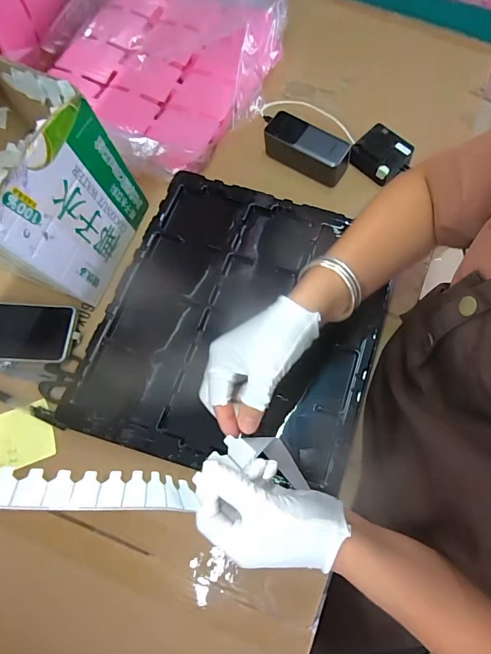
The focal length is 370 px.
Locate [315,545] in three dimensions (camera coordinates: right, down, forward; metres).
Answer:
(0.058, 0.170, 0.287)

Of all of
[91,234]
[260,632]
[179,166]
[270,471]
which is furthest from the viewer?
[179,166]

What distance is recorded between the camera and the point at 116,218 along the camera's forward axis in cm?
55.5

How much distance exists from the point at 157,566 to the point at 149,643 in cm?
7.2

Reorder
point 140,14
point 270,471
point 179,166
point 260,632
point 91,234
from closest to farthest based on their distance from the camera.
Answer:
1. point 270,471
2. point 260,632
3. point 91,234
4. point 179,166
5. point 140,14

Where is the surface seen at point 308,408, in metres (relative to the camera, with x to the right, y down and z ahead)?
(0.081, 0.099, 0.448)

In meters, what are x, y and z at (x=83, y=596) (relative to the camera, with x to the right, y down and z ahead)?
(-0.173, 0.302, 0.459)

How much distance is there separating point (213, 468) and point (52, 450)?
297 millimetres

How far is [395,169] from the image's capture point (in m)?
0.56

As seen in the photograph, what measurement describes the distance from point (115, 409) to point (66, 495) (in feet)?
0.46

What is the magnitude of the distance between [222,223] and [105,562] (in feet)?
1.47

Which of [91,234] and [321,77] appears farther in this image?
[321,77]

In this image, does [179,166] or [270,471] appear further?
[179,166]

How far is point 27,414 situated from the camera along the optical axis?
0.54 m

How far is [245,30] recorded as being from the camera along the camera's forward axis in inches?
22.92

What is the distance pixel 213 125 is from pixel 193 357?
38.3 cm

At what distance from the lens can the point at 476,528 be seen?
0.878ft

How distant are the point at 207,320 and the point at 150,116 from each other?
1.209ft

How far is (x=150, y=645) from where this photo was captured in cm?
43.4

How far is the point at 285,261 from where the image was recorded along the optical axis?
512 millimetres

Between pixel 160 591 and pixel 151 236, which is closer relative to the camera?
pixel 160 591

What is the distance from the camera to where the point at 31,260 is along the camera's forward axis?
446 mm

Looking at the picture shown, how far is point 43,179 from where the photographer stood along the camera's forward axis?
433mm
